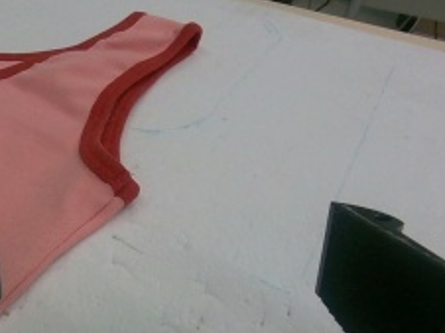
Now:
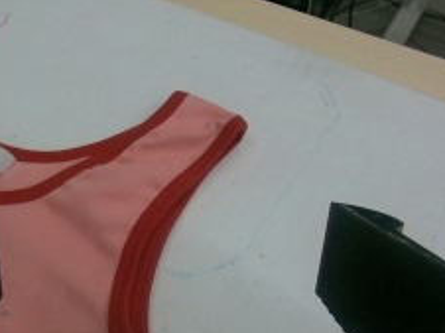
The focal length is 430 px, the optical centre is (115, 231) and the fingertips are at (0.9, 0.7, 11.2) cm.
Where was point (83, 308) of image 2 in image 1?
[54, 148]
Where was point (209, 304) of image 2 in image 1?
[178, 148]
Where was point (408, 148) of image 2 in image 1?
[343, 57]
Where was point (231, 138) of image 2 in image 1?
[187, 38]
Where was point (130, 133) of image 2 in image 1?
[95, 37]
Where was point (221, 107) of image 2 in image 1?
[177, 22]
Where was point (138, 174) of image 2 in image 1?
[103, 61]
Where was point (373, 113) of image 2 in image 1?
[310, 37]
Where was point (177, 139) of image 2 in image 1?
[138, 40]
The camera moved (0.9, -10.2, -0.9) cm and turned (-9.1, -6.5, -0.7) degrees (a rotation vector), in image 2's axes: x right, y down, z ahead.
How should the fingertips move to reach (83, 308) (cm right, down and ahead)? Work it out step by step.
Match in image 1: (54, 148)
Lens distortion: small
With the camera's turn undone = (54, 148) rotated by (9.1, 6.5, 0.7) degrees = (103, 75)
Disparity in y = 75 − 308 = -233 px
Pixels from centre = 75 − 231 = -156 px
Depth = (focal length × move down − pixels from centre × move ahead) / disparity = (430 × (-10.2) − (-156) × (-0.9)) / (-233) = (-4386 − 140.4) / (-233) = -4526.4 / (-233) = 19.4 cm
Right of the camera = (x − centre x) × depth / focal length = (83 − 115) × 19.4 / 430 = -1.4 cm
Down from the camera = (y − centre y) × depth / focal length = (308 − 231) × 19.4 / 430 = 3.5 cm
Offset = (right, down, depth) − fingertips = (-1.4, 3.5, 19.4) − (0.9, 0.7, 11.2) = (-2.3, 2.8, 8.2) cm
Between the fingers? no
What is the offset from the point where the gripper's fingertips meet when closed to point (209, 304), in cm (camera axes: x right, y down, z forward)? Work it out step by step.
Match in image 1: (178, 148)
Lens distortion: small
With the camera's turn undone = (178, 148) rotated by (9.1, 6.5, 0.7) degrees = (235, 72)
Disparity in y = 72 − 304 = -232 px
Pixels from centre = 72 − 231 = -159 px
Depth = (focal length × move down − pixels from centre × move ahead) / disparity = (430 × (-10.2) − (-159) × (-0.9)) / (-232) = (-4386 − 143.1) / (-232) = -4529.1 / (-232) = 19.5 cm
Right of the camera = (x − centre x) × depth / focal length = (209 − 115) × 19.5 / 430 = 4.3 cm
Down from the camera = (y − centre y) × depth / focal length = (304 − 231) × 19.5 / 430 = 3.3 cm
Offset = (right, down, depth) − fingertips = (4.3, 3.3, 19.5) − (0.9, 0.7, 11.2) = (3.4, 2.6, 8.3) cm
Between the fingers? no
